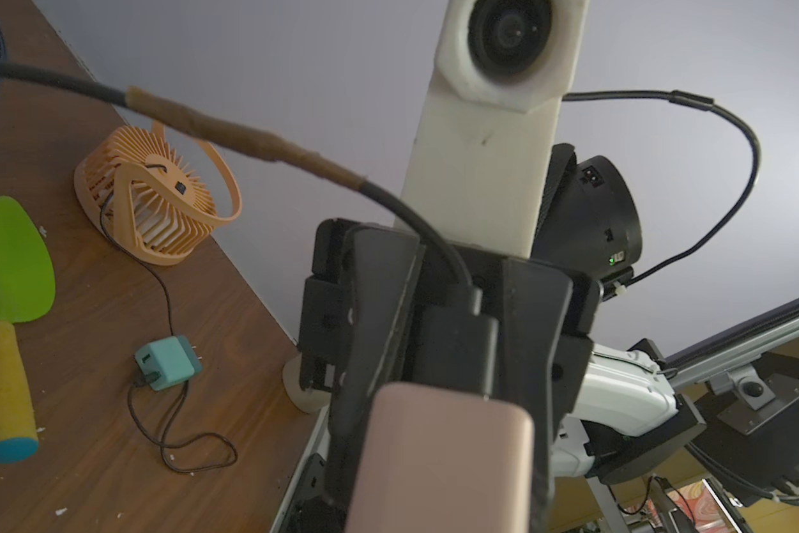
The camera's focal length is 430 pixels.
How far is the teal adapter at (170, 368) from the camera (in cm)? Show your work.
Physical size ≈ 4.4 cm
Endpoints: (160, 339), (177, 384)
Size in the image = √((177 - 160)² + (384 - 339)²) = 48 px
Distance = focal length × physical size / size in the image = 430 × 4.4 / 48 = 39.4 cm
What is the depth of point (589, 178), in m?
0.219
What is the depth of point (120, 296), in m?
0.425
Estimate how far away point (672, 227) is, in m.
0.630
